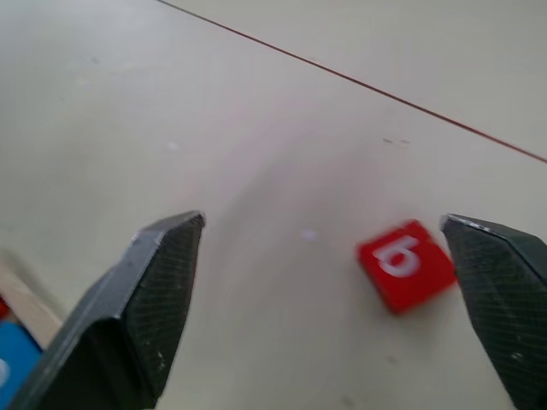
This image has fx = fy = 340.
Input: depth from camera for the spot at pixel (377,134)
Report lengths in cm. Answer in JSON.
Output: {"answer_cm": 16.8}
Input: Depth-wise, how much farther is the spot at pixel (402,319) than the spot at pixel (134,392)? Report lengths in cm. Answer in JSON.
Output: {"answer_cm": 5.6}
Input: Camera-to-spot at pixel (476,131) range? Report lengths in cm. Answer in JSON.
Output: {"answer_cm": 16.4}
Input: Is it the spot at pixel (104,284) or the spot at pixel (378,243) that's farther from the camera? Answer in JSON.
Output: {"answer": "spot at pixel (378,243)"}
